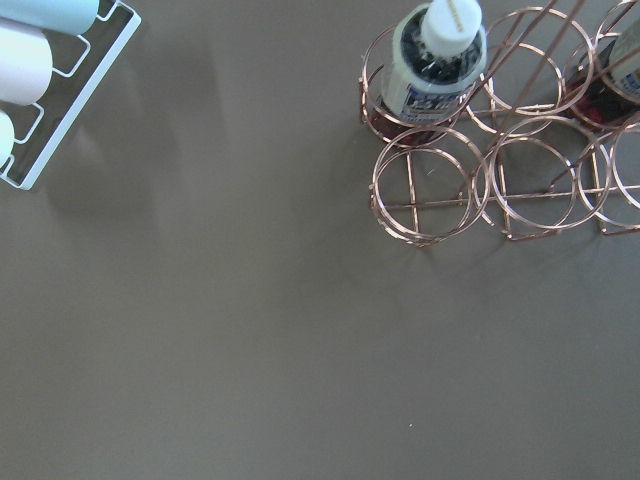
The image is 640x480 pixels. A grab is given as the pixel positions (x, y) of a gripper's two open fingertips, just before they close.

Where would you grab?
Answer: [[399, 245], [412, 219]]

